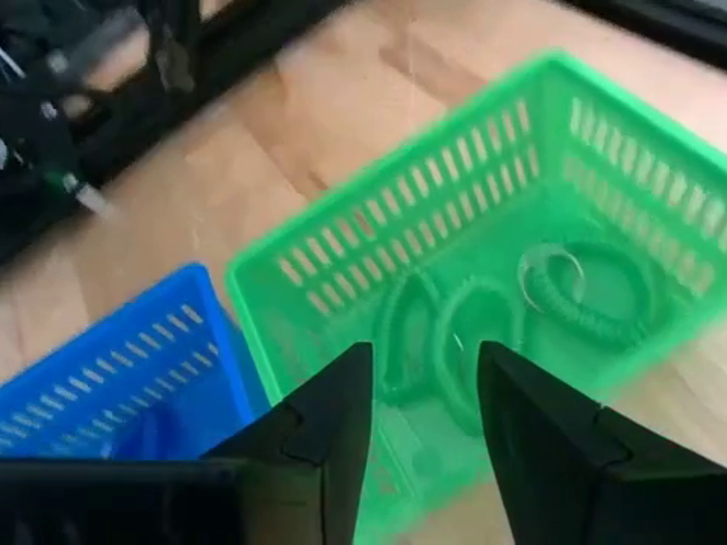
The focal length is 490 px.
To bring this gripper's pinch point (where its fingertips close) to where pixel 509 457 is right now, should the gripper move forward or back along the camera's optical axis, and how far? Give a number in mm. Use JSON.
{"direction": "back", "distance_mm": 25}

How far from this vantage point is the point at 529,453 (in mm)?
76

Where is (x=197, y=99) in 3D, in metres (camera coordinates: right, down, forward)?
(-0.114, -0.120, 0.343)

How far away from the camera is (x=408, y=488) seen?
0.18 meters

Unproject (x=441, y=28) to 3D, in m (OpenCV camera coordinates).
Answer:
(0.049, -0.153, 0.306)

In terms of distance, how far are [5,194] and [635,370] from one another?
37.5cm

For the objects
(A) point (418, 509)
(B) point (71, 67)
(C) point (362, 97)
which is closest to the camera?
(A) point (418, 509)

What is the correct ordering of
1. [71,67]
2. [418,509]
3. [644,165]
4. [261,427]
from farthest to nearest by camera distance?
[71,67]
[644,165]
[418,509]
[261,427]

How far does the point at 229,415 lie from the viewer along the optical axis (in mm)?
217

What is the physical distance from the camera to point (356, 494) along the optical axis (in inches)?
3.05

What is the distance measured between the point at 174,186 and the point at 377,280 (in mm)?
176

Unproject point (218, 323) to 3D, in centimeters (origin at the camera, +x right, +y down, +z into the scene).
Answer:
(-5.1, 1.8, 17.4)

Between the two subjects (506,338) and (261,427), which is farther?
(506,338)

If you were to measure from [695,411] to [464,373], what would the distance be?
3.08 inches

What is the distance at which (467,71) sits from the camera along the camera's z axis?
0.28m

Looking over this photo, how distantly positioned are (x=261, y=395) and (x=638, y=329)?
0.446 feet

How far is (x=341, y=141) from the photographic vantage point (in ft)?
0.94

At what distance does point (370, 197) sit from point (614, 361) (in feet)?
0.35

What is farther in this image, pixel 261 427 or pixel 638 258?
pixel 638 258

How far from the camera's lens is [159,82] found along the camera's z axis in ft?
1.09

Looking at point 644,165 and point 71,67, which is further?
point 71,67

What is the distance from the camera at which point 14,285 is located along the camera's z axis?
1.088 ft

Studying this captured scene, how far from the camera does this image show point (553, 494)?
6.9 centimetres

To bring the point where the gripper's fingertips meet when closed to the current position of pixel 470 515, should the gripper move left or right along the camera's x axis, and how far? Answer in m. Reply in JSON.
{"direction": "right", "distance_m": 0.022}

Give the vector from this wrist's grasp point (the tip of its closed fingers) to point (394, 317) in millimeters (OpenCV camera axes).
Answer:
(-1, -1, 101)

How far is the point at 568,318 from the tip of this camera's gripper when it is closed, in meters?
0.10

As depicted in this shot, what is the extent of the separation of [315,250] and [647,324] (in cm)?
12.7
